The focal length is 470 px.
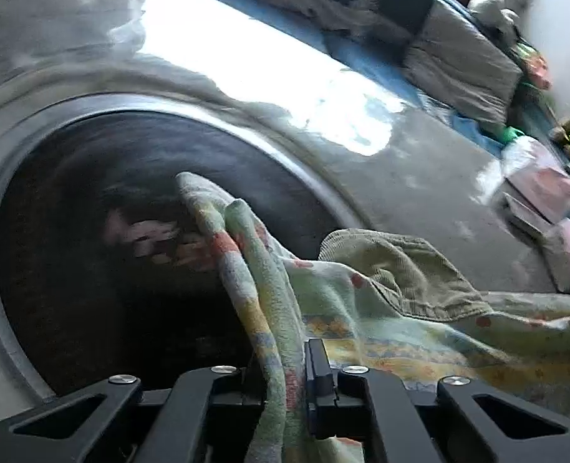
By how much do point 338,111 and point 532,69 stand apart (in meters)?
2.260

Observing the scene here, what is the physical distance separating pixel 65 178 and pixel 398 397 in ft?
0.676

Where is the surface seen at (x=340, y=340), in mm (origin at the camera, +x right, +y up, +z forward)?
(24, -48, 199)

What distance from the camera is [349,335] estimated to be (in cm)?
20.2

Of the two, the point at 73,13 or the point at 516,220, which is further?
the point at 516,220

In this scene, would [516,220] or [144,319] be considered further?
[516,220]

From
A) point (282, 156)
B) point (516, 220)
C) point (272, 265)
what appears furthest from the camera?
point (516, 220)

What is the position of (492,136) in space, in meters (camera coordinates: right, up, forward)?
(0.931, 0.428, 1.904)

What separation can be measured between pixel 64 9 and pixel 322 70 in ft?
0.932

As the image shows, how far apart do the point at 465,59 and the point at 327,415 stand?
7.038 feet

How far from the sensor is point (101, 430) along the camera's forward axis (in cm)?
7.1

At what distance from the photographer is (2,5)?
10.87 inches

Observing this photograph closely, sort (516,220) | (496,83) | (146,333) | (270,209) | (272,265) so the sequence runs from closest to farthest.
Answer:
1. (272,265)
2. (146,333)
3. (270,209)
4. (516,220)
5. (496,83)

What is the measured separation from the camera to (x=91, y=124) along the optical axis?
0.260 metres

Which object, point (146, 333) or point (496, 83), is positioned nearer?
point (146, 333)

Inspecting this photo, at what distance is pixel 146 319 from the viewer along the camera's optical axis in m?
0.206

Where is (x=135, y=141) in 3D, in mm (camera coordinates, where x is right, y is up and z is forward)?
(-92, 55, 272)

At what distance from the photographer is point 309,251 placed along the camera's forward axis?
296mm

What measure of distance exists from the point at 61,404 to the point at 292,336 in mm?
85

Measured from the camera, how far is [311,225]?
1.025ft

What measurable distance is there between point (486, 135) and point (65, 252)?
1.970m

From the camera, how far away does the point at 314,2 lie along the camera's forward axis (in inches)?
64.37

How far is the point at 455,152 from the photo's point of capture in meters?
0.572
